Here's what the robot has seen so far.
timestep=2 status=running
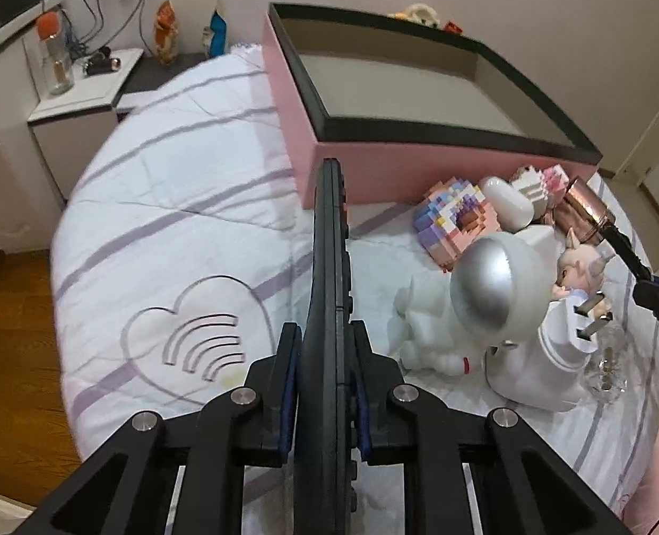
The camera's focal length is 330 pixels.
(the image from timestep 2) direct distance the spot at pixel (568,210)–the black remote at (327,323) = 23.8 cm.
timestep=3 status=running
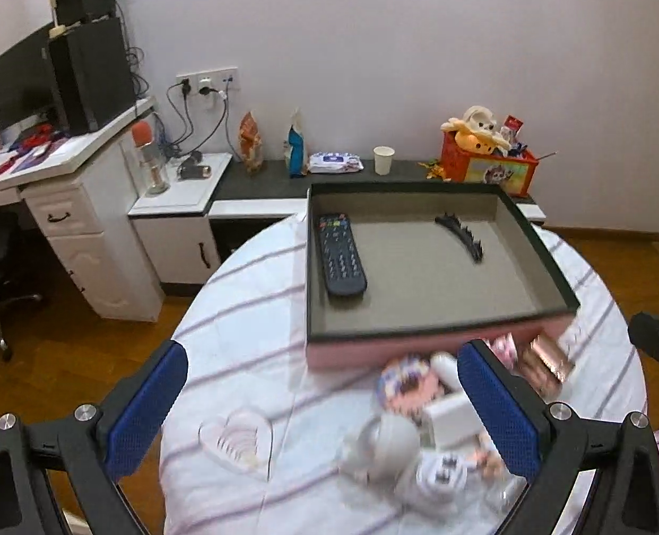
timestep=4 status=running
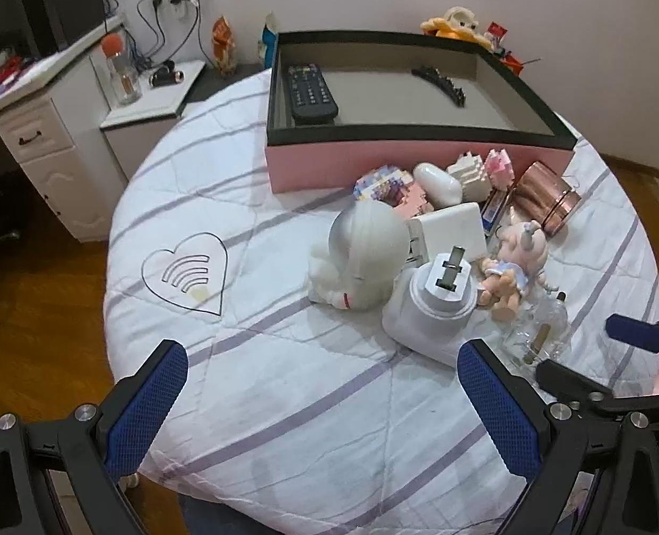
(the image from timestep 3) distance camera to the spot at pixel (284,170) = 116.7 cm.
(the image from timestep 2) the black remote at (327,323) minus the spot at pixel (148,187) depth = -7.0 cm.
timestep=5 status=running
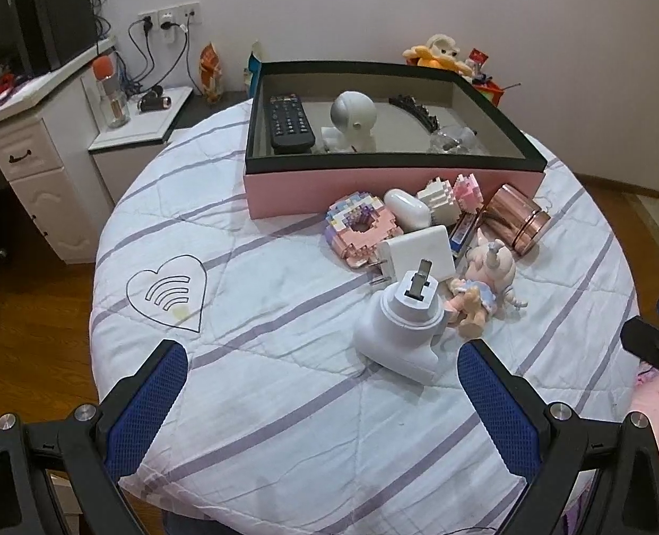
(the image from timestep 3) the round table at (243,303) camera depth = 34.7 cm.
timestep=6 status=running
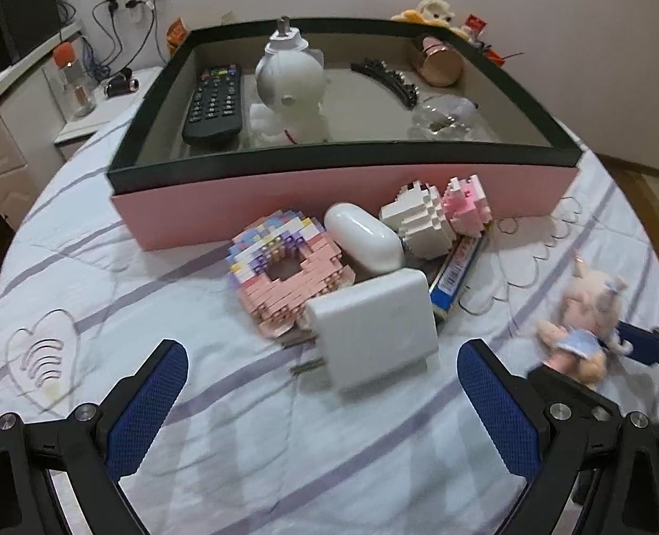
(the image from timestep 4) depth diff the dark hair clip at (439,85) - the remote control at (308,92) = 4.7 cm.
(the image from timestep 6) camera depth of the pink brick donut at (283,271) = 15.1 cm.
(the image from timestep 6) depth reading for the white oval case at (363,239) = 14.4 cm.
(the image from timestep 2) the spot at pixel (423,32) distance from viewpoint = 30.3 cm.
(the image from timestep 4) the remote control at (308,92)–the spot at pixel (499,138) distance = 19.4 cm.
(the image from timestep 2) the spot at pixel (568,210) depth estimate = 21.2 cm.
